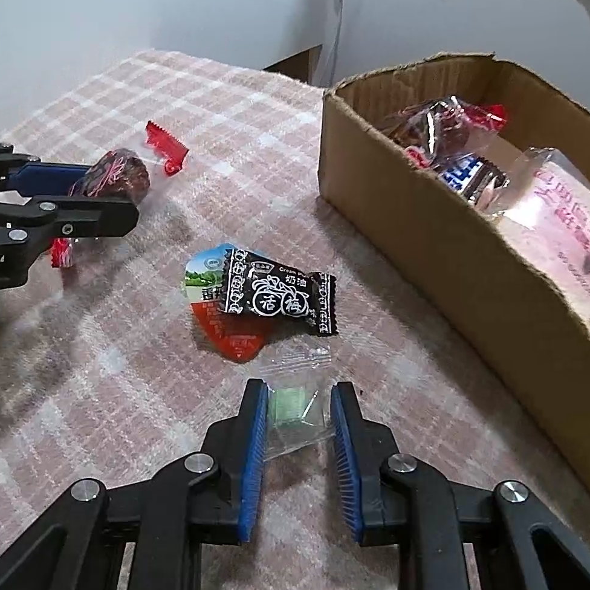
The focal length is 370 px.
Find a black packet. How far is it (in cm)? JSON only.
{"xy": [257, 285], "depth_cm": 14.4}
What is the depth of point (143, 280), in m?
0.169
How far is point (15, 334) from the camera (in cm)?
14.9
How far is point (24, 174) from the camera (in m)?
0.143
